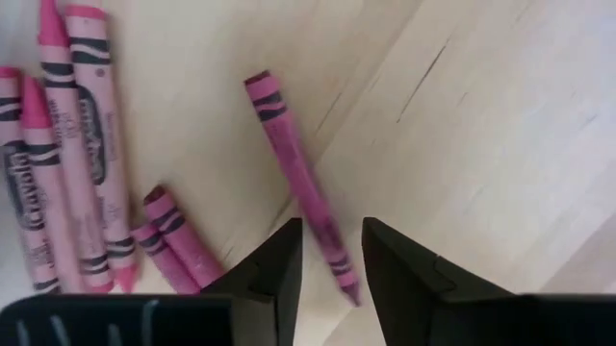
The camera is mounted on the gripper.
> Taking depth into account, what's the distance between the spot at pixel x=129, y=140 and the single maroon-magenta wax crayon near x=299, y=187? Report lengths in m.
Around 0.056 m, point to point.
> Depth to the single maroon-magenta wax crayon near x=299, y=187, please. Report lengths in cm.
10.3 cm.
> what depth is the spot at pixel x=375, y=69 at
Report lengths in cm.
Estimated at 9.5 cm.
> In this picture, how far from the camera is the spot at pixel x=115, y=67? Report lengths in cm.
About 9.0 cm.
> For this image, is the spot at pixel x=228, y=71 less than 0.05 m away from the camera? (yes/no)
no
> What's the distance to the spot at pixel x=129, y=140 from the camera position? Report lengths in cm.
Estimated at 9.7 cm.
